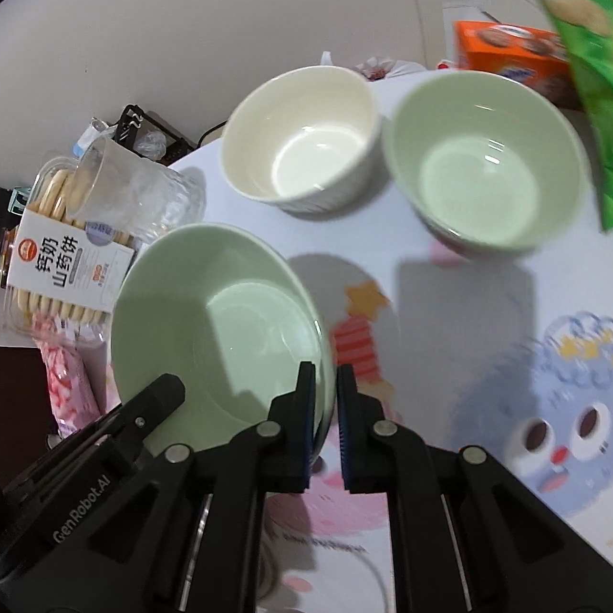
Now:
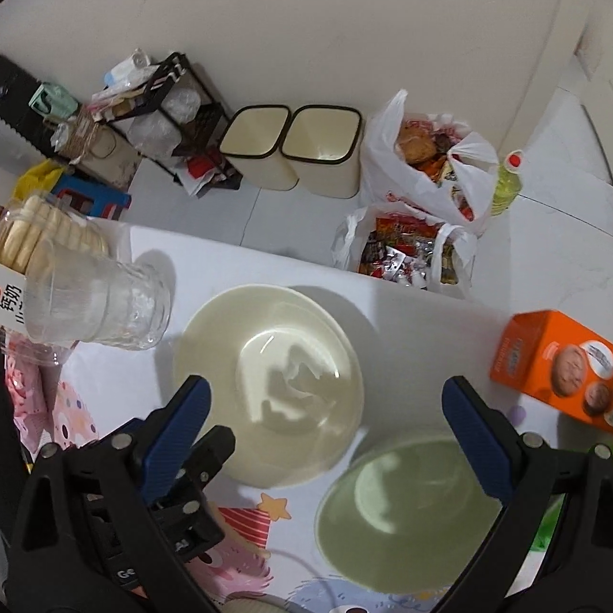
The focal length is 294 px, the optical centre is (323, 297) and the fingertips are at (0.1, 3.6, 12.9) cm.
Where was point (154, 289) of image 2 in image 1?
[188, 187]
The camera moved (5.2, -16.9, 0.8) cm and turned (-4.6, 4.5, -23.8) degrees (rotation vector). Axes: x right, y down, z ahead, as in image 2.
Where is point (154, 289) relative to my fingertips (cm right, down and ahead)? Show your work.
Same point in image 1: (188, 187)
Lens distortion: too large to triangulate
Estimated depth ≈ 21.3 cm
Right of the camera ≈ -13.9 cm
Down from the camera ≈ -0.6 cm
From the fingertips = (right, down, depth) - fingertips = (-13.9, -0.6, 21.3) - (0.1, 3.6, 12.9) = (-14.0, -4.2, 8.4) cm
Would closing now pinch that exact spot? no
